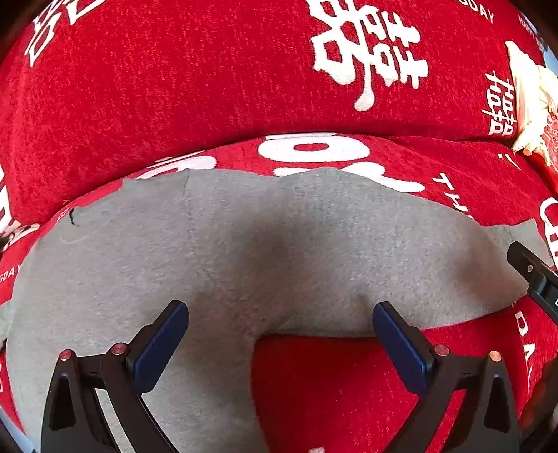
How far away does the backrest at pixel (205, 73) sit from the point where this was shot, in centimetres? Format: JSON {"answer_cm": 18.9}
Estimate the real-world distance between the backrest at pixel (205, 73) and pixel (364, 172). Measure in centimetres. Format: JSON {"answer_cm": 20.9}
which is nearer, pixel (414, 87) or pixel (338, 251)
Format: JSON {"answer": "pixel (338, 251)"}
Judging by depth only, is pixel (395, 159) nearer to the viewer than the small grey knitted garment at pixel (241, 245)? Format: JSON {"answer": false}
